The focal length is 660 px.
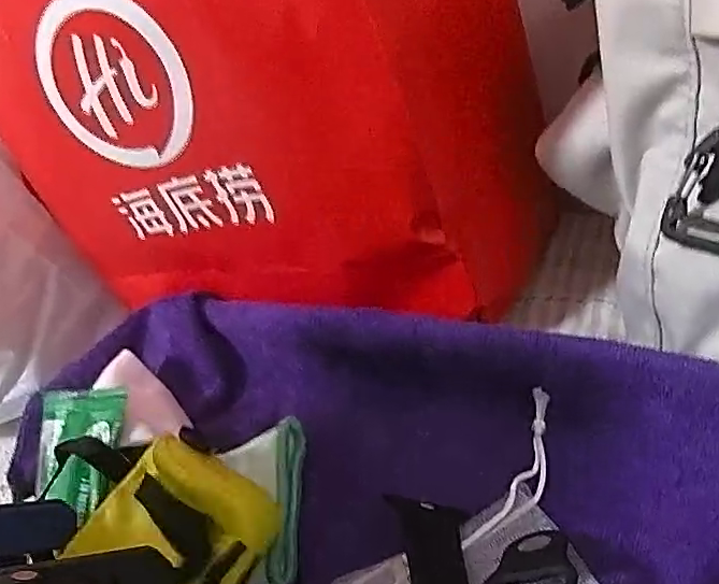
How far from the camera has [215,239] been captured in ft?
0.942

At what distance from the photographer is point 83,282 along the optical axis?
383 millimetres

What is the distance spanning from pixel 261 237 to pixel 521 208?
0.110 m

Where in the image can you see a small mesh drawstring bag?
(513, 521)

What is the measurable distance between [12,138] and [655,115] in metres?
0.288

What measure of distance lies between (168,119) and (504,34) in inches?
5.34

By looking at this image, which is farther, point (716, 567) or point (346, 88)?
point (346, 88)

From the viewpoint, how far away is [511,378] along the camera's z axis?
0.226 m

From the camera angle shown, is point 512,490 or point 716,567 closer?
point 716,567

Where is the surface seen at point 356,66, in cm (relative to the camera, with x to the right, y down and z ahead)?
(-0.4, -7.1, 20.0)

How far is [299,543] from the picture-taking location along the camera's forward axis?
0.231m

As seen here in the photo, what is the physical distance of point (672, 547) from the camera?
0.169m

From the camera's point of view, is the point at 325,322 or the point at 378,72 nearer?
the point at 378,72

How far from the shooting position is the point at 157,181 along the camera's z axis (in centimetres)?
27.5

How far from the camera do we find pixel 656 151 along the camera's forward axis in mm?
192

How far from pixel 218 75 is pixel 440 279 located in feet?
0.369

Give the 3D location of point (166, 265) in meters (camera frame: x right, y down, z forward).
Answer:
(-0.097, -0.017, 0.323)

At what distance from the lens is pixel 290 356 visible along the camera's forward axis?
0.287 m
